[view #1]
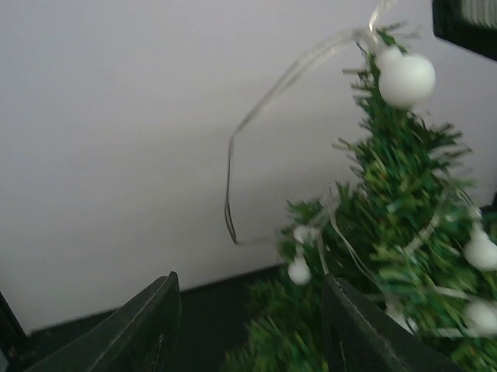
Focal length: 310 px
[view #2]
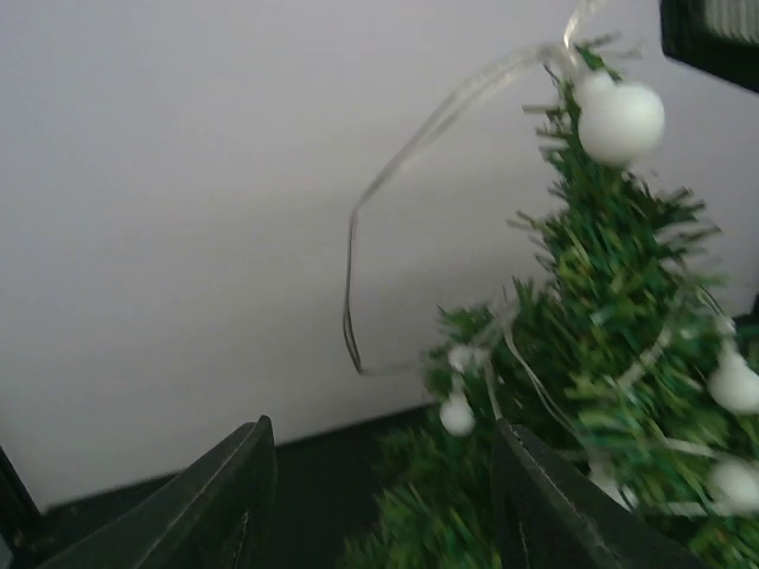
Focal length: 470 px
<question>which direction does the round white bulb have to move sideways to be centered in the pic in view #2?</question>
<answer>Left</answer>
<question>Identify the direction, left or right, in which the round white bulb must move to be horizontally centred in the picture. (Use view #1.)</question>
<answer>Left</answer>
